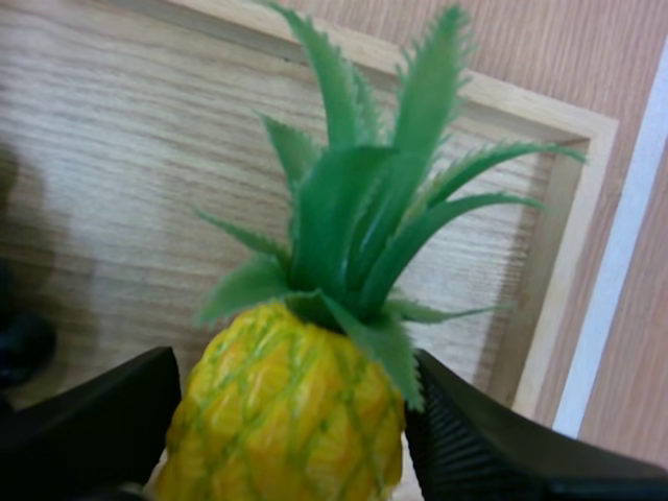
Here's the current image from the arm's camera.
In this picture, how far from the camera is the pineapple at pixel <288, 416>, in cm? About 7.6 centimeters
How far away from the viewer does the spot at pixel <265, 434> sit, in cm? About 7.6 centimeters
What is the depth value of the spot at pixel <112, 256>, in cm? About 12.5 centimeters
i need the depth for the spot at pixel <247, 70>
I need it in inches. About 4.8 inches
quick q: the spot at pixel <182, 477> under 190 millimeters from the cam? Yes
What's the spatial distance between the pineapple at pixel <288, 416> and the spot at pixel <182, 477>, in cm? About 2.5 centimeters
